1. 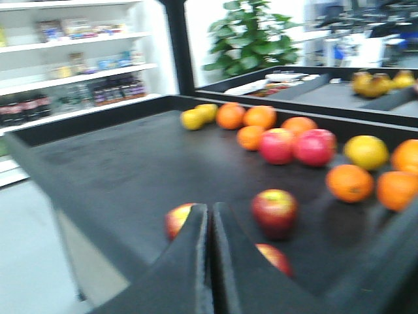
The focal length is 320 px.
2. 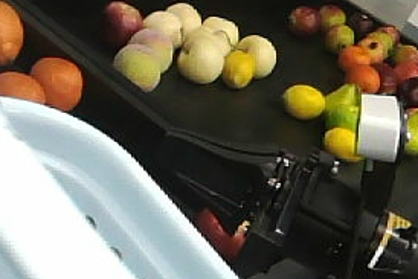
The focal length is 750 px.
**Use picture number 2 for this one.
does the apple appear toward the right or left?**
Left

